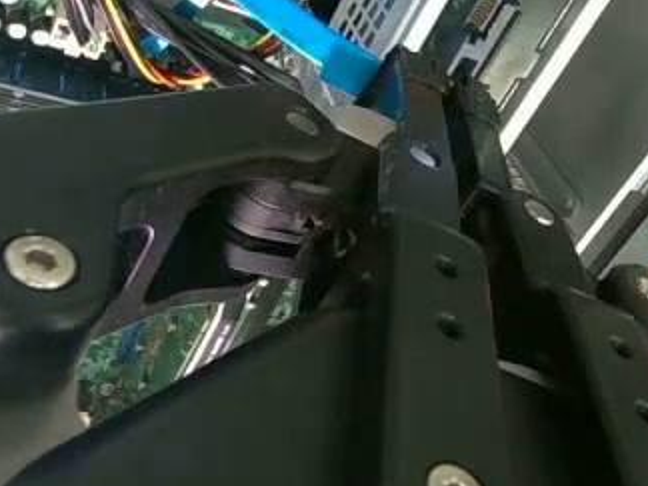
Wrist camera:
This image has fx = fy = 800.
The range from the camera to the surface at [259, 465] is 7.1 centimetres.
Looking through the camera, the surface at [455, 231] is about 10.7 centimetres away.
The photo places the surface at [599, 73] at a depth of 26.6 centimetres.
